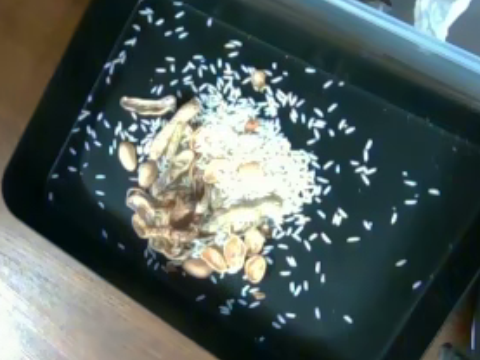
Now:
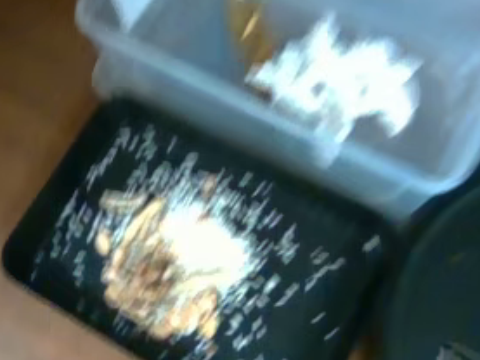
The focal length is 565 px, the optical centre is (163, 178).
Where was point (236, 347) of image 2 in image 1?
[293, 291]
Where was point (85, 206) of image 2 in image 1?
[105, 106]
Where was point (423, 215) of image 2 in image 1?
out of view
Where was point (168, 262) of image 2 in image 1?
[206, 186]
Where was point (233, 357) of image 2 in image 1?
[288, 303]
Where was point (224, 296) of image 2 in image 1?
[279, 228]
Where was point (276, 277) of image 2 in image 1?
[349, 205]
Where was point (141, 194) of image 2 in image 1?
[172, 90]
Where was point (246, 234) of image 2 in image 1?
[311, 146]
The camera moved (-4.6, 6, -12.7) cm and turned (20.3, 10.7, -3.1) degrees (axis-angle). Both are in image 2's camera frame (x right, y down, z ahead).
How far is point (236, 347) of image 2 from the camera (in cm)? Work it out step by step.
Same point in image 1: (293, 291)
Lens distortion: small
Without the rotation = (293, 291) rotated by (-20.3, -10.7, 3.1) degrees = (182, 525)
Disparity in y = 525 - 347 = 178 px
Pixels from centre = 525 - 178 = 347 px
Depth = (focal length * move down - pixels from centre * move ahead) / disparity = (565 * 6 - 347 * (-12.7)) / 178 = (3390 - (-4406.9)) / 178 = 7796.9 / 178 = 43.8 cm
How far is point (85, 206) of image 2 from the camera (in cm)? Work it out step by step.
Same point in image 1: (105, 106)
Lens distortion: small
Without the rotation = (105, 106) rotated by (-20.3, -10.7, 3.1) degrees = (-9, 304)
Disparity in y = 304 - 206 = 98 px
Pixels from centre = 304 - 178 = 126 px
Depth = (focal length * move down - pixels from centre * move ahead) / disparity = (565 * 6 - 126 * (-12.7)) / 98 = (3390 - (-1600.2)) / 98 = 4990.2 / 98 = 50.9 cm
